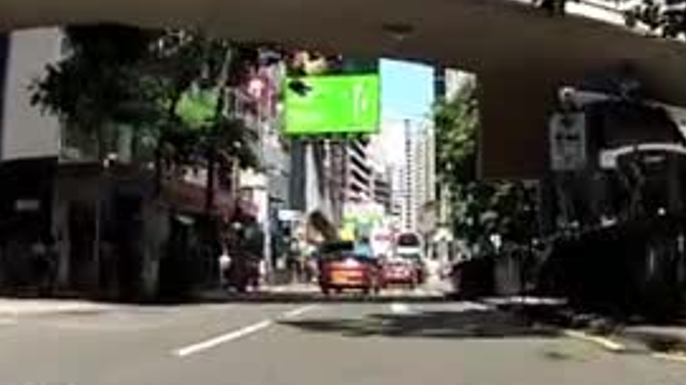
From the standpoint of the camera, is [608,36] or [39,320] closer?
[39,320]

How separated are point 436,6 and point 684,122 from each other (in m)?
22.2

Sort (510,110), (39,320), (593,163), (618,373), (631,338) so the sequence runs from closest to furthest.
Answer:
(618,373) < (631,338) < (39,320) < (593,163) < (510,110)

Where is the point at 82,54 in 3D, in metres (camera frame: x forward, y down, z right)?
(37.14, -3.26, -6.13)

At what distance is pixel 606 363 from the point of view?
41.9ft

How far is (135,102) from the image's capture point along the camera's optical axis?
38312mm

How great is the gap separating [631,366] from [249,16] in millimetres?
21016

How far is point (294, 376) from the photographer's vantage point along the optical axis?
37.0 feet

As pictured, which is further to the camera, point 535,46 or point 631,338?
point 535,46

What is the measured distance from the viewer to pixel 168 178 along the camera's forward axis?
5226cm

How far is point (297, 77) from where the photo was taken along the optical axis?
48462 millimetres

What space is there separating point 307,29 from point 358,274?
2380 centimetres

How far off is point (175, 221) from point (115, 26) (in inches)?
708

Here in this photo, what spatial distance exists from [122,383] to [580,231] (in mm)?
17901

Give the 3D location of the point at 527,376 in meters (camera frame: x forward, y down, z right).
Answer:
(11.33, 1.35, 1.36)

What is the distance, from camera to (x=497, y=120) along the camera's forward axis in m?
38.6

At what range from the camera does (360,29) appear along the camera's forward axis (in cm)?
3287

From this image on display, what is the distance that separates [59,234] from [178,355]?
29.1 metres

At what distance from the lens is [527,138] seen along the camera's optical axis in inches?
1504

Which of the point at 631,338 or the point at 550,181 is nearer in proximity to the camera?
the point at 631,338

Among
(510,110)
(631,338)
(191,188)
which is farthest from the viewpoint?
(191,188)

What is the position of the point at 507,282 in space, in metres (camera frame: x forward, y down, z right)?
(46.73, 2.72, 4.98)

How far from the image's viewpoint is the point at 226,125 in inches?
1781
